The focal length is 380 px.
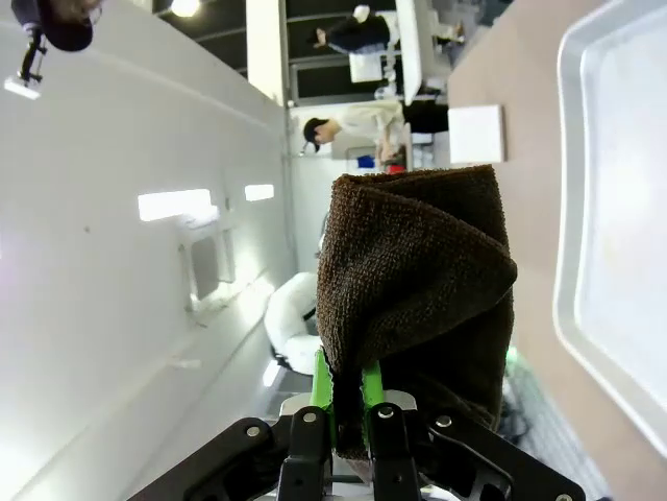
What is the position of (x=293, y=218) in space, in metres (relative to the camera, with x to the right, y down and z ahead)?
(-0.615, -0.608, 5.804)

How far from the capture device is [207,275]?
333.8cm

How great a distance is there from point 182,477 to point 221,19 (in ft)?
20.80

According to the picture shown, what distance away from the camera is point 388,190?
0.14m

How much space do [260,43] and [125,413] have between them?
5.37 m

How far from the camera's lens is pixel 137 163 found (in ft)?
7.65

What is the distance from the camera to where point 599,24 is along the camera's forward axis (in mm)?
254

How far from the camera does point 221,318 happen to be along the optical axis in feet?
11.71

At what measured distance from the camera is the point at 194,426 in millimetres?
2855

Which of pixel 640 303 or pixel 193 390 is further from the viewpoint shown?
pixel 193 390

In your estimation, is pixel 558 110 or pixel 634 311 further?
pixel 558 110

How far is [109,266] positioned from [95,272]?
0.446ft

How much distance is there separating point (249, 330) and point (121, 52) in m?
3.13

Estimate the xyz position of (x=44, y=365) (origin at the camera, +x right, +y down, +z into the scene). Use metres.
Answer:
(-1.457, 0.541, 1.468)

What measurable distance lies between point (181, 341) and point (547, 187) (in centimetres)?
290.5

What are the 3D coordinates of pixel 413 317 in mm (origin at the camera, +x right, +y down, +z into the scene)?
(28, 21, 131)

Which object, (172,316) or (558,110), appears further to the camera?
(172,316)

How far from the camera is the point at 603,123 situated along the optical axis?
1.026 ft

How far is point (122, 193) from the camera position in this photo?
7.172ft

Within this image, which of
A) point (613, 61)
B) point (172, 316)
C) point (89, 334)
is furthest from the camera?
point (172, 316)

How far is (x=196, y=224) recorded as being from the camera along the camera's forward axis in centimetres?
316.0

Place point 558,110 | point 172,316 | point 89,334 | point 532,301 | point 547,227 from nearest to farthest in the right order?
point 558,110, point 547,227, point 532,301, point 89,334, point 172,316

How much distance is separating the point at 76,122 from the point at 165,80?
3.506 feet
